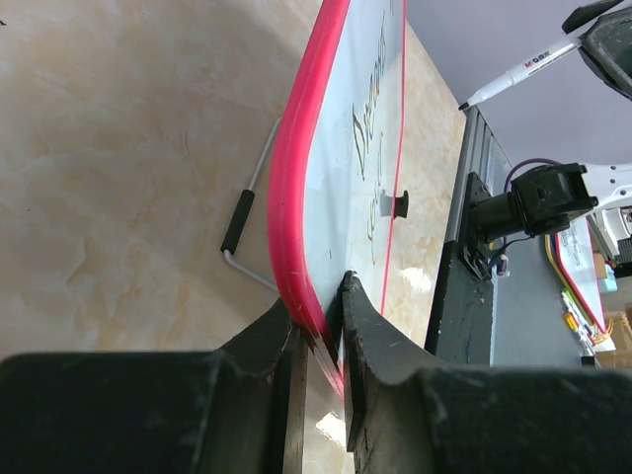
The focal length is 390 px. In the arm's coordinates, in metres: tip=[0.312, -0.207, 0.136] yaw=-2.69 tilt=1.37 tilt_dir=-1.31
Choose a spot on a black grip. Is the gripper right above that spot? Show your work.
Black grip: pixel (244, 204)
Going straight down, the gripper lands at: (189, 330)
Gap right in the image: about 0.026 m
Gap up in the image: about 0.094 m
Image right, in the arm's axes = (cos(yaw), sin(yaw)) = (cos(-2.69), sin(-2.69)) = (-0.900, -0.436)
Image up, in the arm's axes = (-sin(yaw), cos(yaw)) = (0.436, -0.900)
Move = gap right * image right + gap up * image up = 0.026 * (-0.900, -0.436) + 0.094 * (0.436, -0.900) = (0.018, -0.096) m
Goal = tip + move = (0.312, -0.207) + (0.018, -0.096) = (0.330, -0.303) m
Length of the move = sqrt(0.018^2 + (-0.096)^2) = 0.098 m
Lined up (within 0.02 m)? 0.098 >= 0.02, so no
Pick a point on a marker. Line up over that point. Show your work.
Marker: pixel (536, 63)
Going straight down, the gripper lands at: (189, 330)
Gap right in the image: about 0.116 m
Gap up in the image: about 0.152 m
Image right, in the arm's axes = (cos(yaw), sin(yaw)) = (cos(-2.69), sin(-2.69)) = (-0.900, -0.436)
Image up, in the arm's axes = (-sin(yaw), cos(yaw)) = (0.436, -0.900)
Move = gap right * image right + gap up * image up = 0.116 * (-0.900, -0.436) + 0.152 * (0.436, -0.900) = (-0.038, -0.187) m
Goal = tip + move = (0.312, -0.207) + (-0.038, -0.187) = (0.274, -0.394) m
Length of the move = sqrt((-0.038)^2 + (-0.187)^2) = 0.191 m
Lined up to begin with (within 0.02 m)? 0.191 >= 0.02, so no
